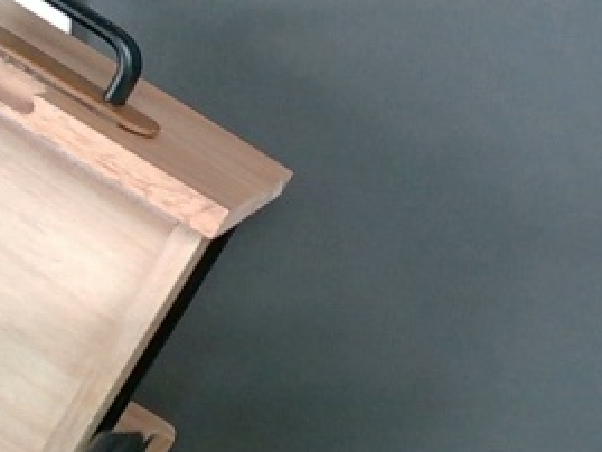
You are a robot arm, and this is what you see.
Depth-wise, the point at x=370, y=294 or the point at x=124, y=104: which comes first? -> the point at x=124, y=104
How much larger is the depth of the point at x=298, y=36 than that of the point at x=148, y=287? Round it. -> 23 cm
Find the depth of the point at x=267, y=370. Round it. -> 71 cm
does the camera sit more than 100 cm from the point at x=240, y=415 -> no
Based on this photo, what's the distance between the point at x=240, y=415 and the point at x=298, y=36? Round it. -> 31 cm
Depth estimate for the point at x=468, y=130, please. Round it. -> 64 cm
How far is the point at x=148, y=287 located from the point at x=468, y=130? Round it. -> 32 cm
